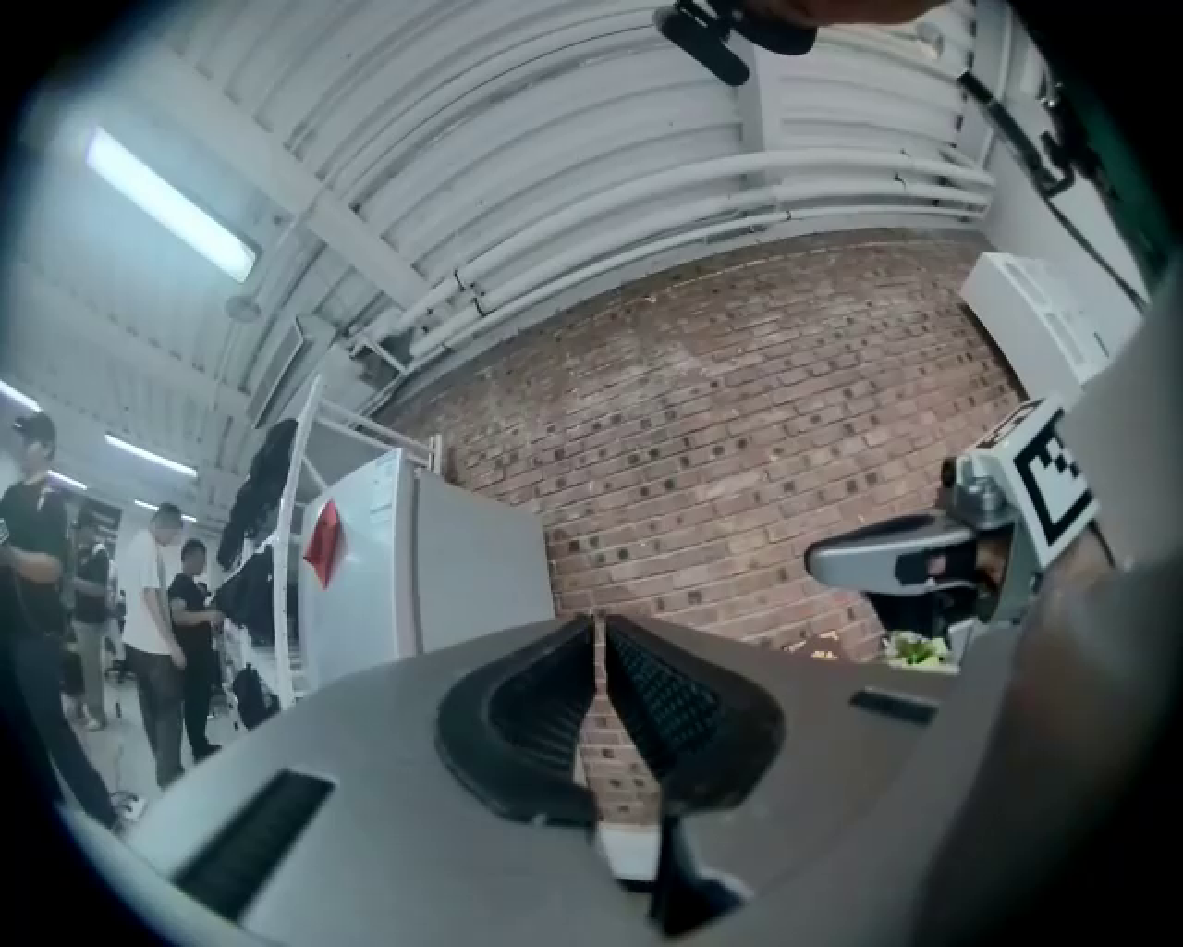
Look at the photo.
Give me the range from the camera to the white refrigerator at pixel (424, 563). approx. 17.8 inches
